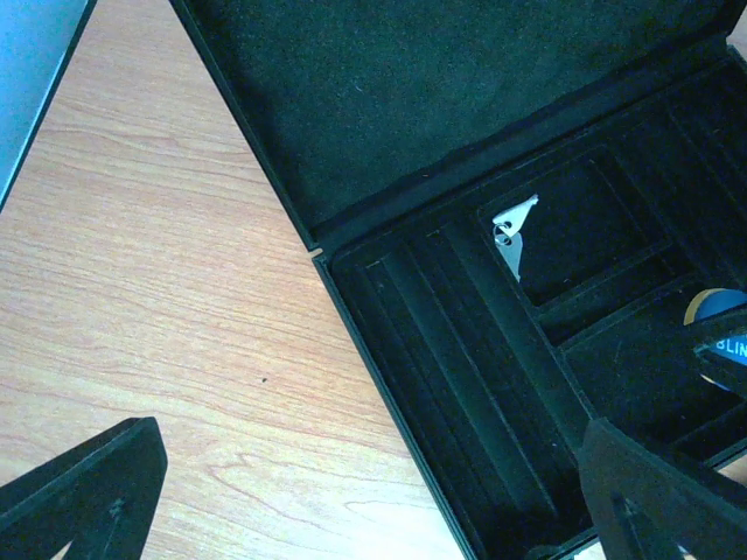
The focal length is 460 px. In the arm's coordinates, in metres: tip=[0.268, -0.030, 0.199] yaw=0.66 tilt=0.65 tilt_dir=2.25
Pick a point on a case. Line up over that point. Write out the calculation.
Case: pixel (400, 121)
Going straight down, the gripper lands at: (376, 406)
Gap right in the picture: about 0.012 m
Gap up in the picture: about 0.140 m
Picture right, in the arm's axes = (cos(yaw), sin(yaw)) = (cos(0.66), sin(0.66)) = (0.790, 0.613)
Picture up, in the arm's axes = (-sin(yaw), cos(yaw)) = (-0.613, 0.790)
Move = gap right * picture right + gap up * picture up = 0.012 * (0.790, 0.613) + 0.140 * (-0.613, 0.790) = (-0.076, 0.118) m
New position = tip + move = (0.268, -0.030) + (-0.076, 0.118) = (0.192, 0.088) m
Length of the move = sqrt((-0.076)^2 + 0.118^2) = 0.140 m
Already lined up (within 0.02 m)? 0.140 >= 0.02, so no
